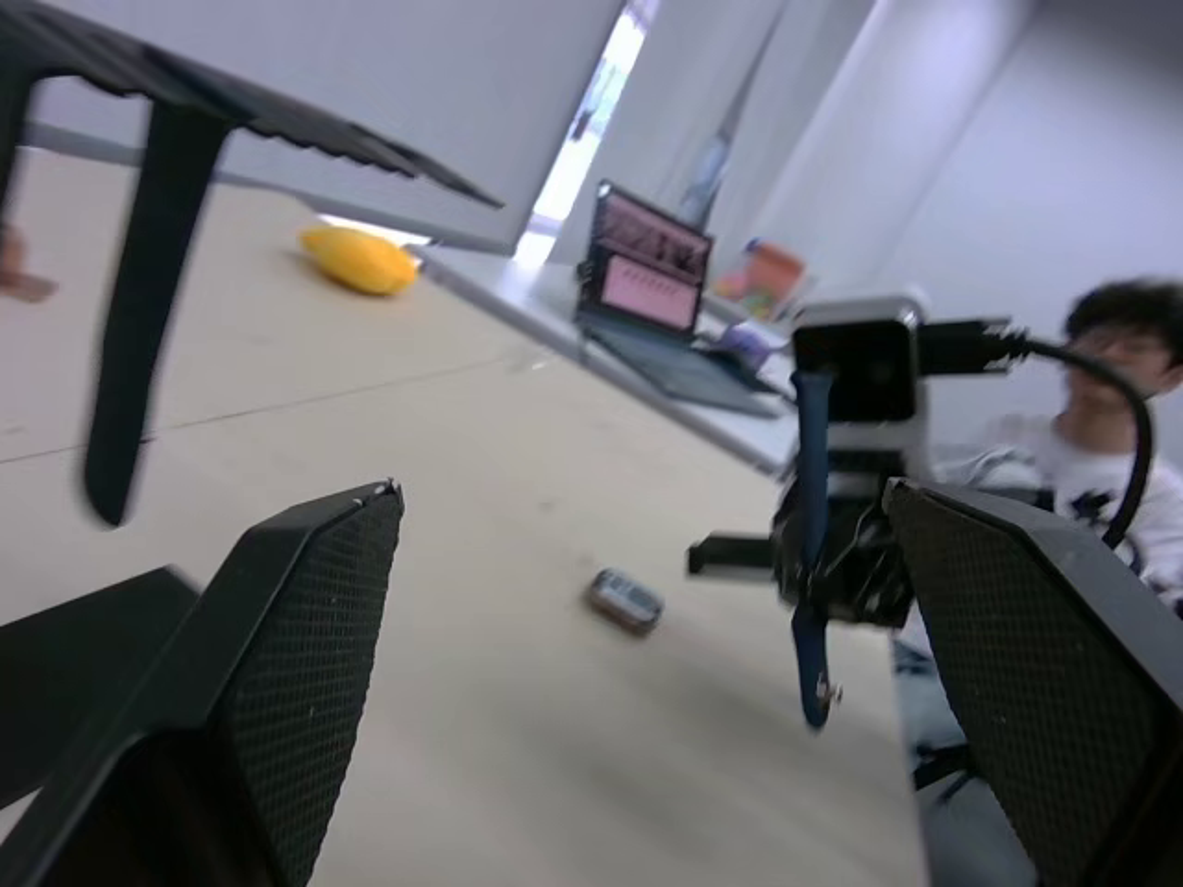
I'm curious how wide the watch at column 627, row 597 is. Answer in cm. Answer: 3.8
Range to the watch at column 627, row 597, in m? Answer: 0.365
